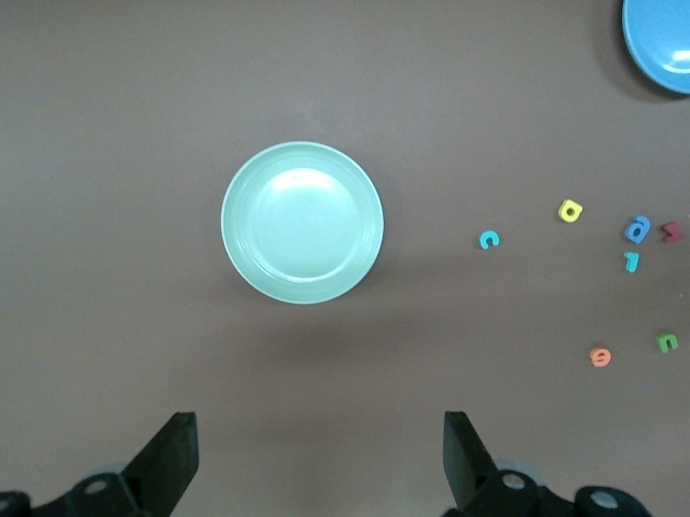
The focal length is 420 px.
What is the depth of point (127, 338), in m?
0.555
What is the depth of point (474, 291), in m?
0.557
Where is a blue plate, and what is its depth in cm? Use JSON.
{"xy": [303, 212], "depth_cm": 52.6}
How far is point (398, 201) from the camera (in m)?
0.533
